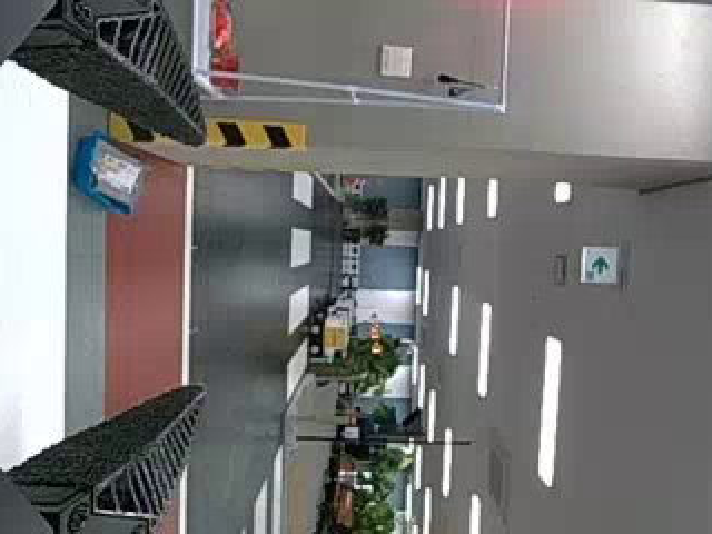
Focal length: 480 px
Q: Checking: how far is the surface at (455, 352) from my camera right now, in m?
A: 8.535 meters.
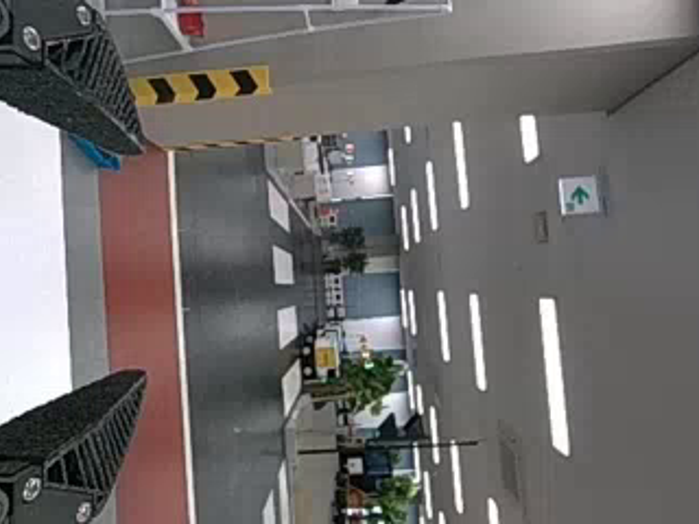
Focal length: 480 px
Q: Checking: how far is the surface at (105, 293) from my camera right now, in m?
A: 2.068 meters.
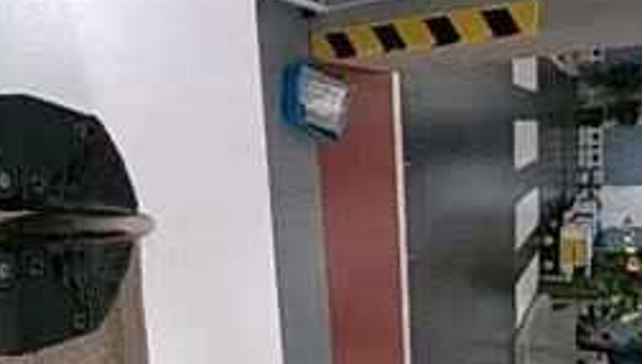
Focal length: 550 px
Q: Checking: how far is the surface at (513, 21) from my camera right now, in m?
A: 1.779 meters.
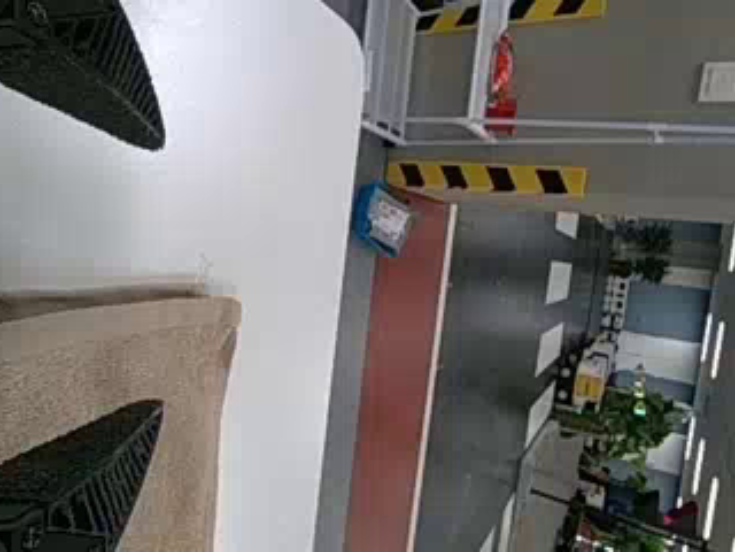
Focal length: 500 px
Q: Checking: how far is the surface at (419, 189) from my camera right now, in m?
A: 2.313 meters.
